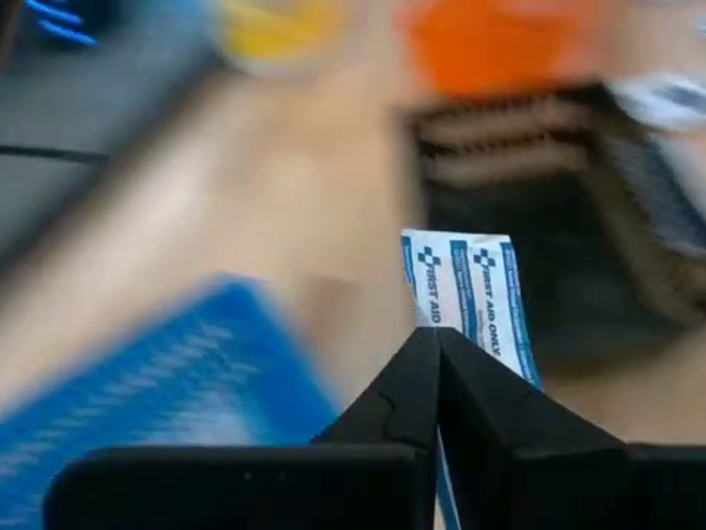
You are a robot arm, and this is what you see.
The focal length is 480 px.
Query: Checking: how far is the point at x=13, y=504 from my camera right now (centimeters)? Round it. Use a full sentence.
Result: The point at x=13, y=504 lies at roughly 19 cm from the camera.
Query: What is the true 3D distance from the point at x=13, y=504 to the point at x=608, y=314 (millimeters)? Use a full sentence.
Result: Measured point to point, the point at x=13, y=504 and the point at x=608, y=314 are 252 mm apart.
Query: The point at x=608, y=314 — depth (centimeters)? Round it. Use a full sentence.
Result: The distance from the camera to the point at x=608, y=314 is 21 cm.
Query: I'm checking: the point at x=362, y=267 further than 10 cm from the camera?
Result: Yes.
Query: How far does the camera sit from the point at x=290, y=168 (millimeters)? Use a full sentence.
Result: The camera sees the point at x=290, y=168 at a depth of 343 mm.
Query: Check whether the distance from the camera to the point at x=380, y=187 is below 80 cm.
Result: Yes.
